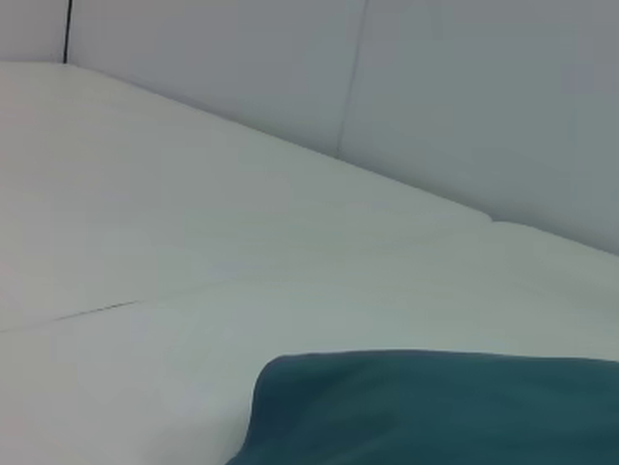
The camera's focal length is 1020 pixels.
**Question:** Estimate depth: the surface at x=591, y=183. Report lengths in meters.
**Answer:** Approximately 0.881 m.

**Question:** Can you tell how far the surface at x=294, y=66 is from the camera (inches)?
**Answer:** Approximately 41.0 in.

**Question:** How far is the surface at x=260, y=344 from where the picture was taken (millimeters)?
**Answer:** Approximately 535 mm.

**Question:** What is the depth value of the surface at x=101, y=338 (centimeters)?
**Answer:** Approximately 50.4 cm.

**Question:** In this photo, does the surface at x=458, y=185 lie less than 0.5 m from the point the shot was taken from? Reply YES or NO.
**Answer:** NO.

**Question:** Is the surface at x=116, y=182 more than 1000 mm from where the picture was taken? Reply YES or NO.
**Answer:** NO.

